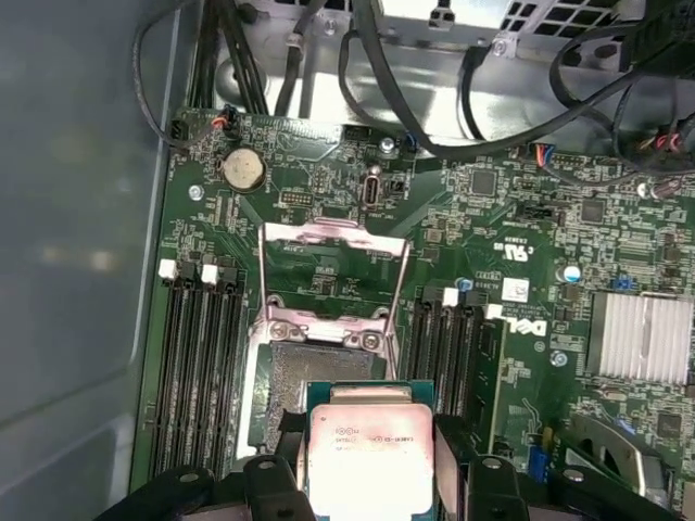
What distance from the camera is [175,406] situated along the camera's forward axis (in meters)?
0.220

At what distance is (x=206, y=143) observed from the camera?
0.224 meters

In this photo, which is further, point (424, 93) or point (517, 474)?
point (424, 93)

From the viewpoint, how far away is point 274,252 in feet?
0.731

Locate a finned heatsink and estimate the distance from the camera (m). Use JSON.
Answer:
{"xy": [641, 338], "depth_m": 0.212}

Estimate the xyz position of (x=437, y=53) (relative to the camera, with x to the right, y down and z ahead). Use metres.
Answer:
(0.051, -0.119, 0.238)

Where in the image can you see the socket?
(324,375)

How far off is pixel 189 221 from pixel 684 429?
280 mm

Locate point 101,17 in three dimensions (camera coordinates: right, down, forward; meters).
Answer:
(-0.091, -0.093, 0.158)

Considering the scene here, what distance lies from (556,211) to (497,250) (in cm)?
3.7

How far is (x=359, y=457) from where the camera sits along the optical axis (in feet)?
0.483

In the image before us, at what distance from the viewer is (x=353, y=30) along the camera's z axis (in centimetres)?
23.2

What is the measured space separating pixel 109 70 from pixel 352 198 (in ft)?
0.391

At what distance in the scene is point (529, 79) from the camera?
239 millimetres

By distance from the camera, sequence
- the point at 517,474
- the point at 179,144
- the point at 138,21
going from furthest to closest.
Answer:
1. the point at 179,144
2. the point at 138,21
3. the point at 517,474

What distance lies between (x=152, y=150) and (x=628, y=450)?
24.2 cm

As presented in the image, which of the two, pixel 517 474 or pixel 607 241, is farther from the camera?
pixel 607 241

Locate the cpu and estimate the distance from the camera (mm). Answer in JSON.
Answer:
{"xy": [369, 449], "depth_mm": 148}

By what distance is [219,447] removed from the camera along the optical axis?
220mm

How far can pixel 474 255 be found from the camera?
8.79 inches
